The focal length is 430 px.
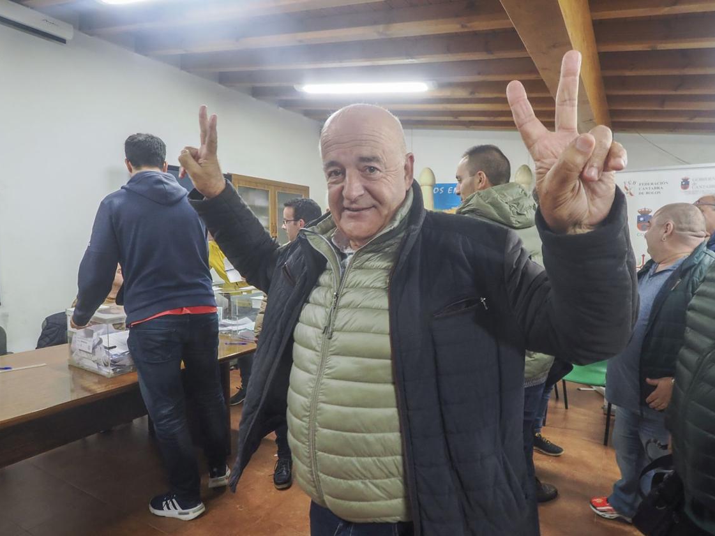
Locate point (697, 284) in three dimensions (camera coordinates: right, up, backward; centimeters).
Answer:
(144, -7, -184)

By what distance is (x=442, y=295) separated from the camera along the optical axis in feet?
2.81

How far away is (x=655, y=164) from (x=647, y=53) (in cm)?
273

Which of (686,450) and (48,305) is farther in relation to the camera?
(48,305)

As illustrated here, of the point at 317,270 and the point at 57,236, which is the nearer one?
the point at 317,270

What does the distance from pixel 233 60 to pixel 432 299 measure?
4.69 metres

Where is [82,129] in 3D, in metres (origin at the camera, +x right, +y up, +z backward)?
(-2.50, 1.26, -3.93)

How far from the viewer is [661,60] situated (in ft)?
11.8

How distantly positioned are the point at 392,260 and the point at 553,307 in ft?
1.12

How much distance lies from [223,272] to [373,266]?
2.49 metres

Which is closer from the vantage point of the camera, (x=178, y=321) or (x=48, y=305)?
(x=178, y=321)

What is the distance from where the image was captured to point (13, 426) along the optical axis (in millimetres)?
1840

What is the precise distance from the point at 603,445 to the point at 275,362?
9.53ft

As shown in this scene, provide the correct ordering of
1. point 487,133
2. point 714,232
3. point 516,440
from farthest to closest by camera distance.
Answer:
point 487,133
point 714,232
point 516,440

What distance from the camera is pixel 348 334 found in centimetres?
92

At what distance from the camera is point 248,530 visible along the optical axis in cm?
207

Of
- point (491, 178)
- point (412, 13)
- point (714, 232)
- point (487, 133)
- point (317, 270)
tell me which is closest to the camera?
point (317, 270)

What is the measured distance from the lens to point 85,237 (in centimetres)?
402

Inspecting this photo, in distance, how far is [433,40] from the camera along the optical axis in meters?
3.79

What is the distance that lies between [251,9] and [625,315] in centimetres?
348

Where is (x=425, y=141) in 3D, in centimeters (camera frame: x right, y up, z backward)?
(111, 206, -709)

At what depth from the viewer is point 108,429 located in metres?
2.30

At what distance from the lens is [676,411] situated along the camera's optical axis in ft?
4.12
